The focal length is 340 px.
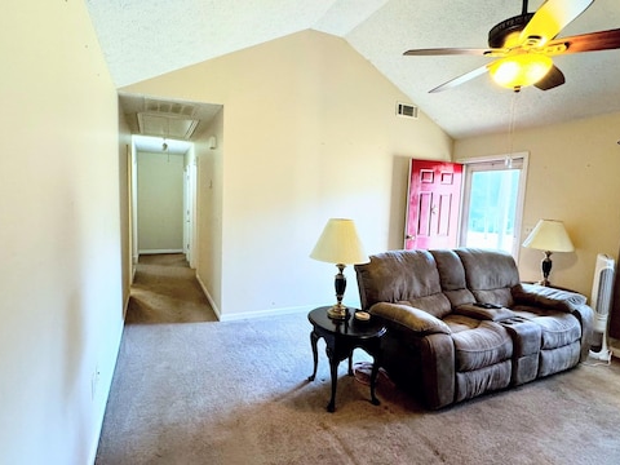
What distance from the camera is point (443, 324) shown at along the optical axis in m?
2.48

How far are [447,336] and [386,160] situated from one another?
290 cm

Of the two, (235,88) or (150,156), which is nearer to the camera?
(235,88)

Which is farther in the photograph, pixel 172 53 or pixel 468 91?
pixel 468 91

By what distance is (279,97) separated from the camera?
3904mm

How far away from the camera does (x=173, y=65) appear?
311 cm

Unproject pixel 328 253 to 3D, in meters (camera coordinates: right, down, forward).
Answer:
(0.12, 0.15, 2.35)

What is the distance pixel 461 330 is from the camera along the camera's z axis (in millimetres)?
2680

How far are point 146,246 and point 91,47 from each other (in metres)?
6.65

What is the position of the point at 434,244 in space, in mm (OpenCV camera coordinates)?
(1790, 178, 5060)

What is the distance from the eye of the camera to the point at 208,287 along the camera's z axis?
462 centimetres

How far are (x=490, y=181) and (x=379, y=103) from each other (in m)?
1.89

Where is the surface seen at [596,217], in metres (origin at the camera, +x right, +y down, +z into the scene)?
(2.91, -0.15, 3.64)

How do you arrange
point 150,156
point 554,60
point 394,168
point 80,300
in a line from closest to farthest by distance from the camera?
point 80,300
point 554,60
point 394,168
point 150,156

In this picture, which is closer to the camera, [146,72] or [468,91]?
[146,72]

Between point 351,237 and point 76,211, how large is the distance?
1.60 metres

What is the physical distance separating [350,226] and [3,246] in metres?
1.91

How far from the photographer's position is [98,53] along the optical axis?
2.09 metres

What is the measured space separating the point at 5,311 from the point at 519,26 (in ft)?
8.34

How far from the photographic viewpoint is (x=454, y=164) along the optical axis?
507 centimetres

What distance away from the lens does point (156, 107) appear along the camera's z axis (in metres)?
3.70

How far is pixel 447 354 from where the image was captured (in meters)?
2.33

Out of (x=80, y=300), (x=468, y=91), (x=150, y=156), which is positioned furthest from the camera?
(x=150, y=156)
